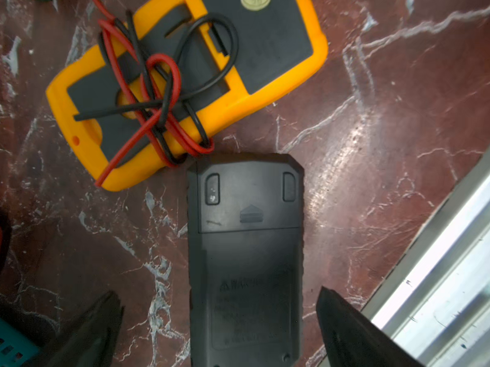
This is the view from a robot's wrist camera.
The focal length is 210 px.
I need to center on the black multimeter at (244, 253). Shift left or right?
Right
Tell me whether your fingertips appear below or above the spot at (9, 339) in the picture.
Above
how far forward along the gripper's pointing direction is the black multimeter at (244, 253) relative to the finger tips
1.9 centimetres
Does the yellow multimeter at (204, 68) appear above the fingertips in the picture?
Yes
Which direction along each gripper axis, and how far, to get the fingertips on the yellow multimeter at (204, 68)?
0.7 centimetres to the left, then 8.9 centimetres up, then 4.8 centimetres forward
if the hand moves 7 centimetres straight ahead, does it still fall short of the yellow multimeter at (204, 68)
No
